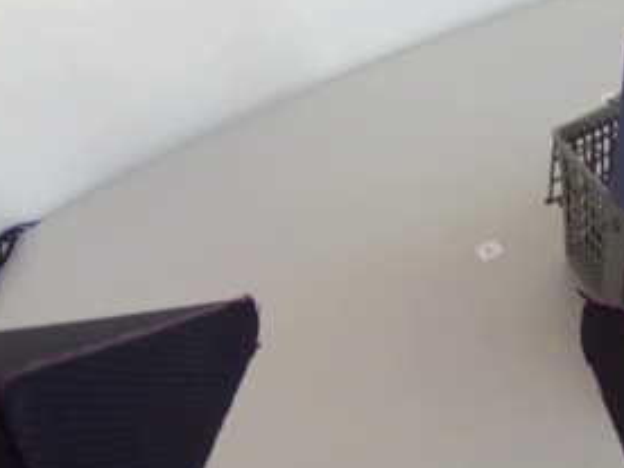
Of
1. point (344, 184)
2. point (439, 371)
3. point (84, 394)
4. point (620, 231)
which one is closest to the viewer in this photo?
point (84, 394)

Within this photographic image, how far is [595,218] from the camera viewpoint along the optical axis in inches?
10.06

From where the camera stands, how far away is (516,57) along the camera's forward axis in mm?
558

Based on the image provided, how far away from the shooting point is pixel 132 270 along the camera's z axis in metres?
0.537

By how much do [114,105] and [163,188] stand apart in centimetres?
13.6

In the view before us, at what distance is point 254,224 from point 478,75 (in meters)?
0.310

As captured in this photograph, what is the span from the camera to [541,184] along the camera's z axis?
40.7 centimetres

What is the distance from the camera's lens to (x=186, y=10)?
1.901ft

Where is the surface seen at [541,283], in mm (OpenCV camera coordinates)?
(164, 39, 344)

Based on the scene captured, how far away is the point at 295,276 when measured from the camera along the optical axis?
44.2 cm

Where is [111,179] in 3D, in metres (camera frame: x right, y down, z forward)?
(-0.292, -0.071, 0.702)

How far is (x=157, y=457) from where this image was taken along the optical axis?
0.250ft

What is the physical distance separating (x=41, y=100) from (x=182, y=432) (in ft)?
2.161

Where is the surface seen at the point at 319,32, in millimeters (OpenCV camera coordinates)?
(4, -260, 633)

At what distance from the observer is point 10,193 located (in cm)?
67.4

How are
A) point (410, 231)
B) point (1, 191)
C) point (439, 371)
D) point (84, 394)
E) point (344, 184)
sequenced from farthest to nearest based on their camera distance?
point (1, 191), point (344, 184), point (410, 231), point (439, 371), point (84, 394)

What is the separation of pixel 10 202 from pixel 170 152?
0.900 ft

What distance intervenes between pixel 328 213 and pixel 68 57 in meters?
0.401

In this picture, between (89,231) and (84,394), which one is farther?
(89,231)

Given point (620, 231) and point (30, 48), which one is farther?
point (30, 48)

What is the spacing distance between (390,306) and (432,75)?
0.332m

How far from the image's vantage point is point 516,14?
63.3 centimetres
